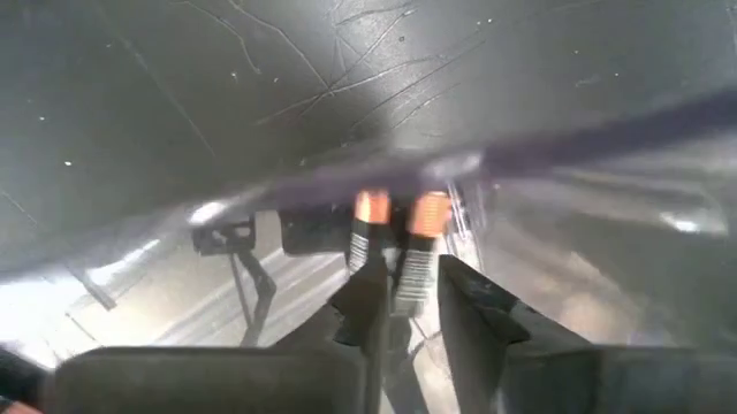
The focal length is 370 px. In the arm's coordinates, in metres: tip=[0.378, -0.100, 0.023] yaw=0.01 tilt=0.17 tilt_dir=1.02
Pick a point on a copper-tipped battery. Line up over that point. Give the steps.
Copper-tipped battery: at (431, 212)
Spot straight below the gripper: (398, 246)
Error right in the picture ≈ 0.012 m
Error up in the picture ≈ 0.012 m
Picture right, in the arm's axes = (cos(yaw), sin(yaw)) = (cos(0.01), sin(0.01)) = (1.000, 0.010)
Picture up, in the arm's axes = (-sin(yaw), cos(yaw)) = (-0.010, 1.000)
Move = error right × picture right + error up × picture up = 0.012 × (1.000, 0.010) + 0.012 × (-0.010, 1.000) = (0.012, 0.012) m
Target = tip + move = (0.378, -0.100) + (0.012, 0.012) = (0.390, -0.088) m
Distance to move = √(0.012² + 0.012²) = 0.017 m
Lined up before moving (within 0.02 m)? 0.017 < 0.02, so yes
